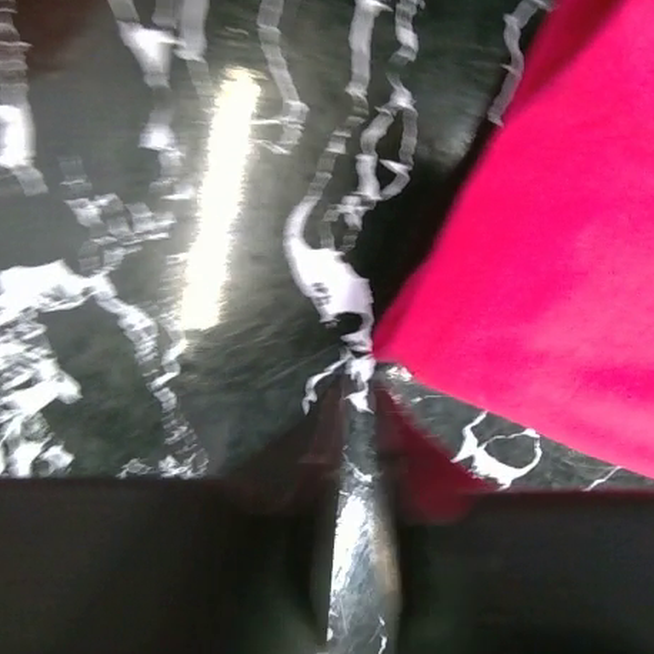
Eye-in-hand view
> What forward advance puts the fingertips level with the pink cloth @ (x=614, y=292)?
around 0.016 meters
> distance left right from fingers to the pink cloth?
right: 0.065 meters
